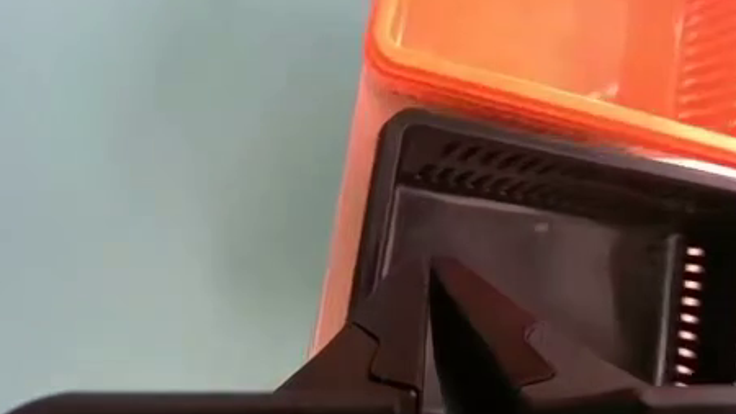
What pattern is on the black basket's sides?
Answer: Rows of small slots
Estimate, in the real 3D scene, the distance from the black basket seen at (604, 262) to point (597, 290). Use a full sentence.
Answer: Taking depth into account, the black basket seen at (604, 262) and point (597, 290) are 0.013m apart.
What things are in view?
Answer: Black basket, orange basket, gripper, pale surface
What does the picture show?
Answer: A dark gripper is held over an empty black plastic basket, with an orange one beside it and a pale blue-green surface to the left.
